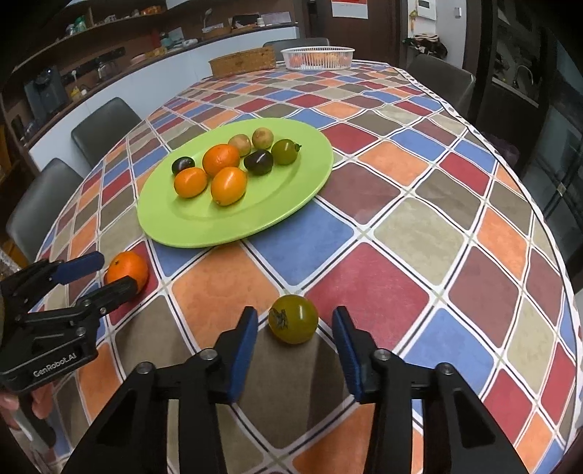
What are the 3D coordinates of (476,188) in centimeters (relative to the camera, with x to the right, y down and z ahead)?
(21.5, -7.4, 19.3)

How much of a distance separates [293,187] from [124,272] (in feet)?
0.522

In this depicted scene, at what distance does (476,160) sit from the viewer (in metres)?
0.225

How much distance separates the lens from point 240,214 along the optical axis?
0.180 m

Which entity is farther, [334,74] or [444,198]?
[334,74]

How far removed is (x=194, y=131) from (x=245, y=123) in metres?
0.126

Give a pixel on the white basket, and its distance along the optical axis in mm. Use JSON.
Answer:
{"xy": [317, 58], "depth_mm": 534}

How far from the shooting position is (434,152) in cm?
23.4

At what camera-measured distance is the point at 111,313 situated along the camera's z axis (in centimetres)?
15.0

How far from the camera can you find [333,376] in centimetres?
11.6

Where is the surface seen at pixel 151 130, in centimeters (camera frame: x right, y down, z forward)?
(-35.8, -30.0, 41.4)

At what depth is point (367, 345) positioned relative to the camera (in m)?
0.083

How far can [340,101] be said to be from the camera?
0.346 m

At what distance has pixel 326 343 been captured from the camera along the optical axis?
0.128 m

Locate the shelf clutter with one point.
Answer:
(109, 58)

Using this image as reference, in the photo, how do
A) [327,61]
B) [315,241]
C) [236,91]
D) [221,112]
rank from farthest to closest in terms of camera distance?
[327,61], [236,91], [221,112], [315,241]

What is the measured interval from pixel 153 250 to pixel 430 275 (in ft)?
0.785

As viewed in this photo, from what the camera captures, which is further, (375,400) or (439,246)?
(439,246)

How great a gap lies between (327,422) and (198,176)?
0.747 ft
